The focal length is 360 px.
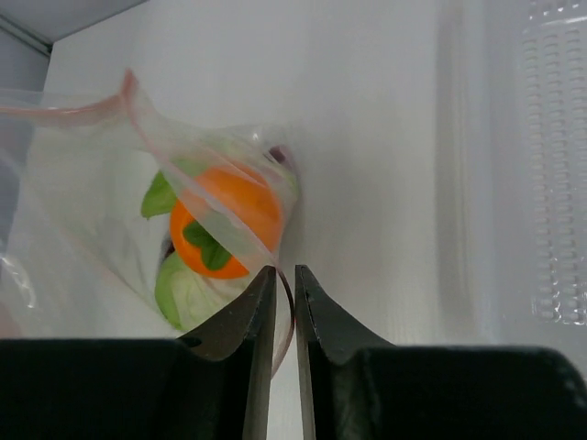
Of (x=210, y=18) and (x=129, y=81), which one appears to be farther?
(x=129, y=81)

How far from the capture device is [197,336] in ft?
0.254

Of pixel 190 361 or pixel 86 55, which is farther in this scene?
pixel 86 55

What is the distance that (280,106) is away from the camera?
444mm

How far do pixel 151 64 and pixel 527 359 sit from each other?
0.663 metres

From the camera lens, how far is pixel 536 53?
325 mm

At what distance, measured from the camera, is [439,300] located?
31.6 cm

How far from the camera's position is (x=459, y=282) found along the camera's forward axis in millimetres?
312

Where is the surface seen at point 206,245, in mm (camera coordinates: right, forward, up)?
(-64, 266, -16)

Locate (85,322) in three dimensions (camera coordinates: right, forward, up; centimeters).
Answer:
(-29.6, 50.7, -14.1)

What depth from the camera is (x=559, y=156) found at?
299mm

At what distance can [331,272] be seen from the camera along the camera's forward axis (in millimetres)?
366

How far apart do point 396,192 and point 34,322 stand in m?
0.579

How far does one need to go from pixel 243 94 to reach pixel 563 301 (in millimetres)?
412

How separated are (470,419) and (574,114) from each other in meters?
0.368

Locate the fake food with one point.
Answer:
(227,218)

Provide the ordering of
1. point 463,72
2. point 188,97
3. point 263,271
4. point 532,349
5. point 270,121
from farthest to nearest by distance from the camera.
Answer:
point 188,97 → point 270,121 → point 463,72 → point 263,271 → point 532,349

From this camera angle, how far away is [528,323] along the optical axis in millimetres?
283
